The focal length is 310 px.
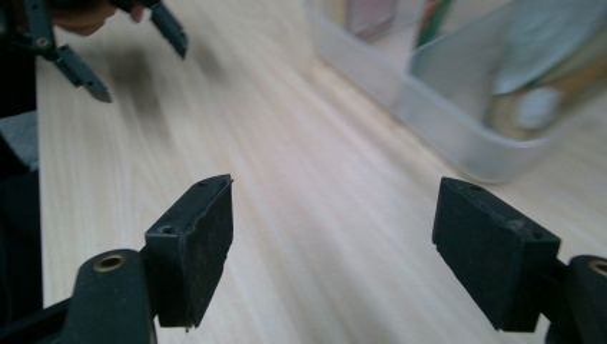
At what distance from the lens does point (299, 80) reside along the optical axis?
28.8 centimetres

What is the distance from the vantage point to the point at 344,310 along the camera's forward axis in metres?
0.169

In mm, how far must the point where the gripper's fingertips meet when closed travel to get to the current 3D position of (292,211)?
98

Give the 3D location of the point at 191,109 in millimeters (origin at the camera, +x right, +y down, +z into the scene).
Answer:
(-101, -56, 279)

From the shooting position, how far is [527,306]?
0.068 m

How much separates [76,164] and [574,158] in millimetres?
374

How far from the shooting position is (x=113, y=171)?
244mm

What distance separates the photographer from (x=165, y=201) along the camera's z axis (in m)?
0.222

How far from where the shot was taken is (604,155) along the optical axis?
21.2 cm

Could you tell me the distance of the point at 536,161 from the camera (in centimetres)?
21.4

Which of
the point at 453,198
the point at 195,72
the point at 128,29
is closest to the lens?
the point at 453,198

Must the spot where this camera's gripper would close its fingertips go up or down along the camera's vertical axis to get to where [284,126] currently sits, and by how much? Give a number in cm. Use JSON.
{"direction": "up", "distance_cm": 4.3}

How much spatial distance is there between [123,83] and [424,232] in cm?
31.0

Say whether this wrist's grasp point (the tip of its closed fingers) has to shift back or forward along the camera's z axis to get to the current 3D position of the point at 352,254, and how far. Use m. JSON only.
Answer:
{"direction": "forward", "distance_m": 0.074}

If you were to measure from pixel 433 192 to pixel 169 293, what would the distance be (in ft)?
0.594

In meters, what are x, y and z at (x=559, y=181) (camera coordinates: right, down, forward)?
(0.168, 0.006, 0.203)

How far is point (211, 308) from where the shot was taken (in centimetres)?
17.5

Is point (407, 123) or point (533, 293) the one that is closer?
point (533, 293)

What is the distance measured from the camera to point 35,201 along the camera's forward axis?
308mm

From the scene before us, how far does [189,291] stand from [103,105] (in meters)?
0.295

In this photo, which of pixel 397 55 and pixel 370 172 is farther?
pixel 397 55

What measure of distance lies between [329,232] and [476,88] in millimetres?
180

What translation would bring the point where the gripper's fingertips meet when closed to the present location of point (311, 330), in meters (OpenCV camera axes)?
(-0.005, 0.077, 0.052)

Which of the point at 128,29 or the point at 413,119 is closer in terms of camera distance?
the point at 413,119

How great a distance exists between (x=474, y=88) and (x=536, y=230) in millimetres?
229

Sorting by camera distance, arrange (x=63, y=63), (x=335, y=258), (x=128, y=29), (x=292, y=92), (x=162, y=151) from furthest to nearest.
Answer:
(x=128, y=29) → (x=292, y=92) → (x=162, y=151) → (x=63, y=63) → (x=335, y=258)

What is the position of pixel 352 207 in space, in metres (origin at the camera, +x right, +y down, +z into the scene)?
(0.033, 0.023, 0.205)
